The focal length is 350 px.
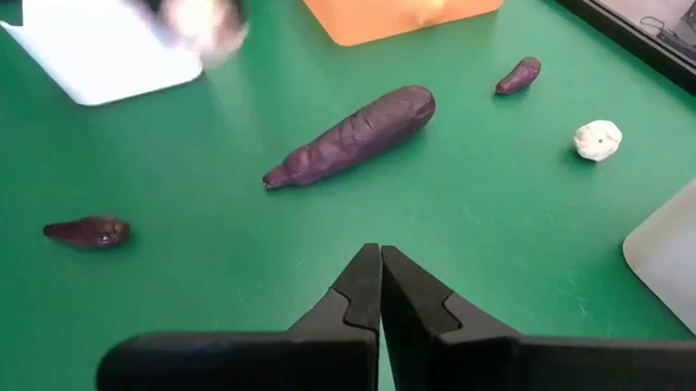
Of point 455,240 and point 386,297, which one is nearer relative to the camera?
point 386,297

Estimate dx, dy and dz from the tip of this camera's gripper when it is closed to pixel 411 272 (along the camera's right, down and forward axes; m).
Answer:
(0.004, 0.000, -0.025)

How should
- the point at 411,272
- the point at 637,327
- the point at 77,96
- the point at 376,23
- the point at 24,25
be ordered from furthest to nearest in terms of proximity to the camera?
1. the point at 376,23
2. the point at 77,96
3. the point at 24,25
4. the point at 637,327
5. the point at 411,272

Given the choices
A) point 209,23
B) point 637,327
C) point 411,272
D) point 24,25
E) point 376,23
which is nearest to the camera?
point 411,272

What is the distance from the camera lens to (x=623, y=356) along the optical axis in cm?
3.5

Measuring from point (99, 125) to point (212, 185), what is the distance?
5.29 inches

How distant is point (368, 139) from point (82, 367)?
0.24 m

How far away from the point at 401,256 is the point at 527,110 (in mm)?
320

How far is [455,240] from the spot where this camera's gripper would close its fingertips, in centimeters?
17.2

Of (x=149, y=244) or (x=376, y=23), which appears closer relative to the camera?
(x=149, y=244)

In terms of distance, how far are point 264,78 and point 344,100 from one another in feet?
0.29

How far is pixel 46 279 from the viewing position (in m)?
0.24

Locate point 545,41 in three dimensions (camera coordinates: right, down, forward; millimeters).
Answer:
(234, -186, 418)

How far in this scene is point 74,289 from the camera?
9.24 inches

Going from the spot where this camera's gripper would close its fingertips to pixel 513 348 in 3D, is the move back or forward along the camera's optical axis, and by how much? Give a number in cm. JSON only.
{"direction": "back", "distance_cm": 7.2}

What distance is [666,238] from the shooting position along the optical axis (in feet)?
0.74

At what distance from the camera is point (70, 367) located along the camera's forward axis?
0.685 feet

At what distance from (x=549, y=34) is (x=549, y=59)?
53mm

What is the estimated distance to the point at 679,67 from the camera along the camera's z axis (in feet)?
1.25

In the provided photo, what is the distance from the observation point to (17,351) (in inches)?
8.38

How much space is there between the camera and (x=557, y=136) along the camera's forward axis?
0.33m

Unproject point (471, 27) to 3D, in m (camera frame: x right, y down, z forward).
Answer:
(0.149, -0.207, 0.430)

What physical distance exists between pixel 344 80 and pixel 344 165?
12.7cm

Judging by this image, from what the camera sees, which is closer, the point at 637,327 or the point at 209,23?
the point at 209,23

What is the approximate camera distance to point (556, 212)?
0.28 m

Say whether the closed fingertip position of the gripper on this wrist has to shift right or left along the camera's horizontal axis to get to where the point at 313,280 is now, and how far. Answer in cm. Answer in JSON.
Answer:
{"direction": "left", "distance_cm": 3.6}

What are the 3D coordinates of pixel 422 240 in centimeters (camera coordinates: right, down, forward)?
(5.4, 3.3, 26.5)
